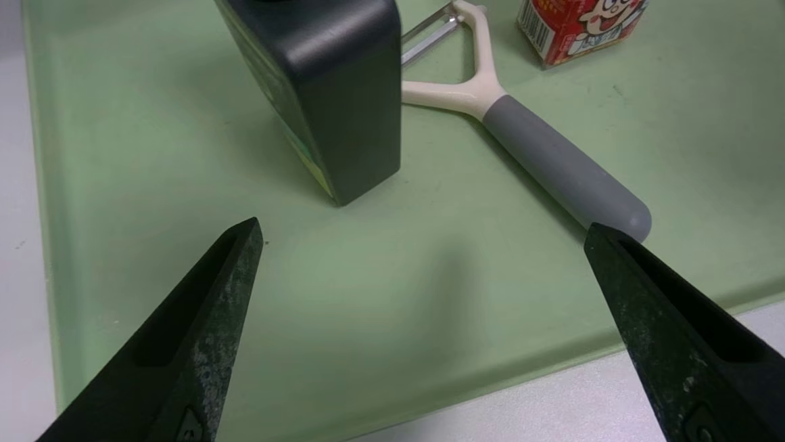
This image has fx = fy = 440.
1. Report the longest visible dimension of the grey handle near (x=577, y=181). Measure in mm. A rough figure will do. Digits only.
85
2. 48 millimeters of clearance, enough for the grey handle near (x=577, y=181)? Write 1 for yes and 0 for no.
1
